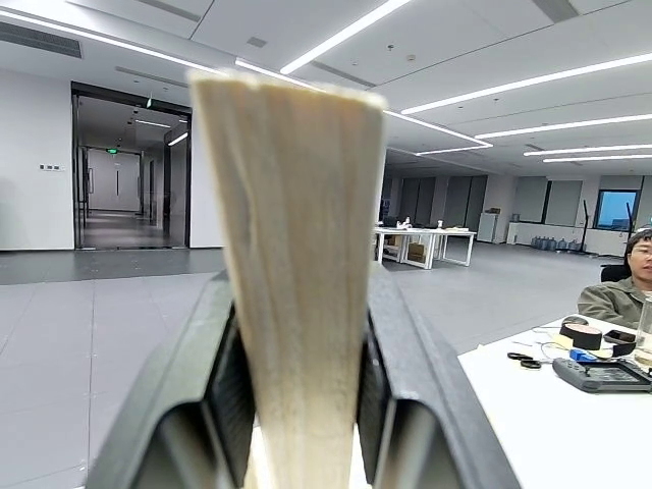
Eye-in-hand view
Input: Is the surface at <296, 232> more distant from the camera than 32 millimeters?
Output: yep
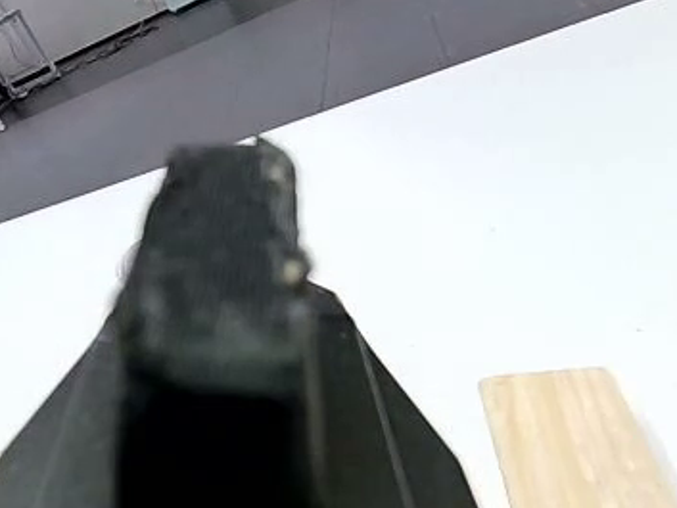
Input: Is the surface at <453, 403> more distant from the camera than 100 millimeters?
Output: yep
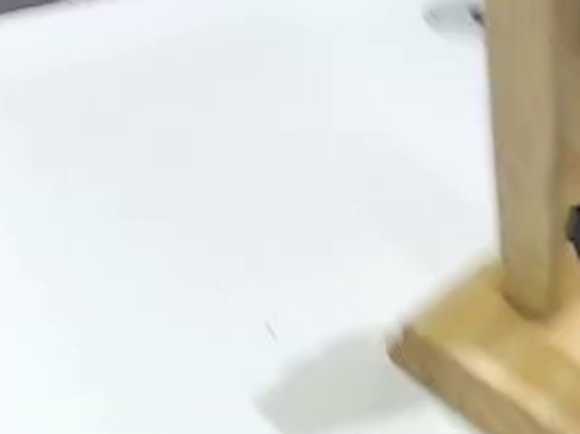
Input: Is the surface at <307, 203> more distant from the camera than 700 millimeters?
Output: nope
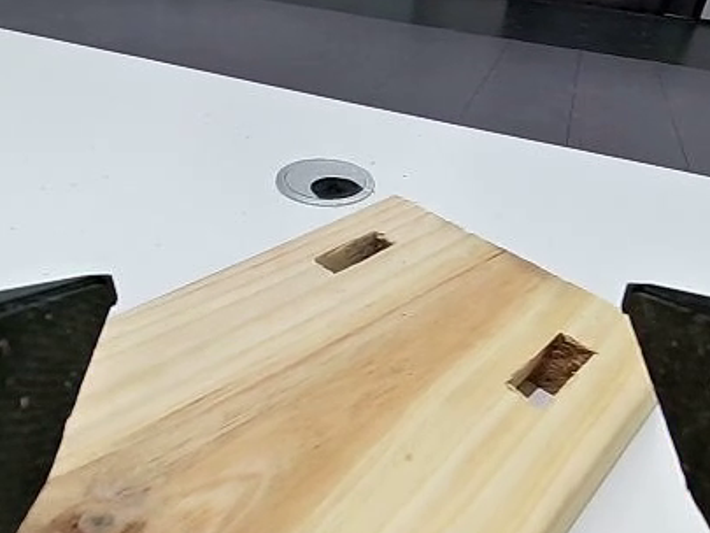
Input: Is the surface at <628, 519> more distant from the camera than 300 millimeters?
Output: nope
